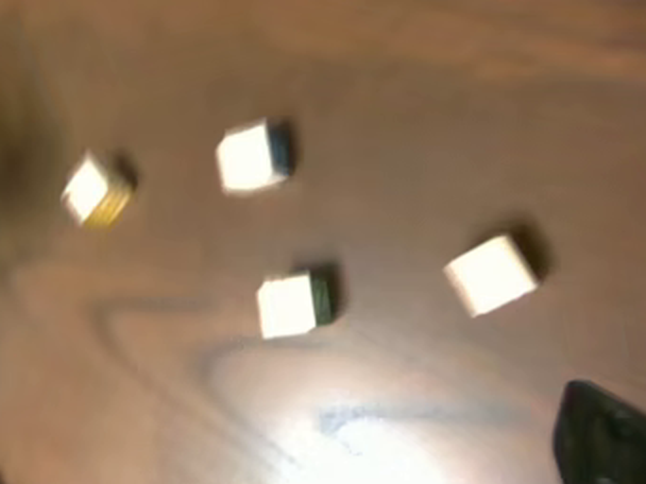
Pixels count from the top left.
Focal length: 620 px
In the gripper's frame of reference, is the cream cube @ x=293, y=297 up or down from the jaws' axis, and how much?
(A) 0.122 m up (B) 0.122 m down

B

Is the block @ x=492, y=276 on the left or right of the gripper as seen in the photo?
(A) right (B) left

A

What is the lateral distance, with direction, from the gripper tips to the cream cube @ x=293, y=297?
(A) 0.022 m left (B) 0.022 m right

B

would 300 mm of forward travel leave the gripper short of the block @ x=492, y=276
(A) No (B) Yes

A

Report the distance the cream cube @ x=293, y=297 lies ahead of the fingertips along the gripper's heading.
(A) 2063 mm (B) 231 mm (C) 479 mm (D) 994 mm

B

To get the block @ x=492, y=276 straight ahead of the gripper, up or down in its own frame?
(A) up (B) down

B

